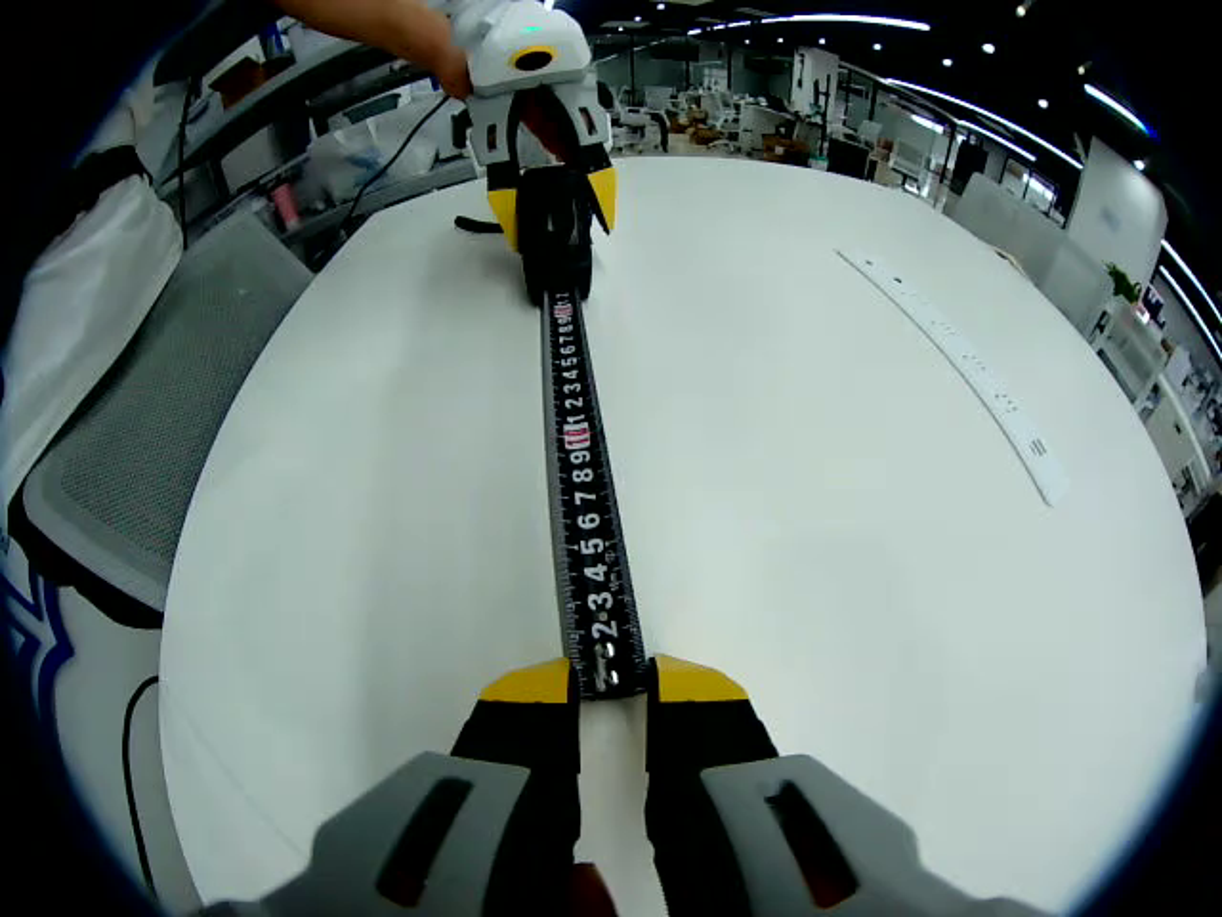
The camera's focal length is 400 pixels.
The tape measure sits 12 cm from the camera.
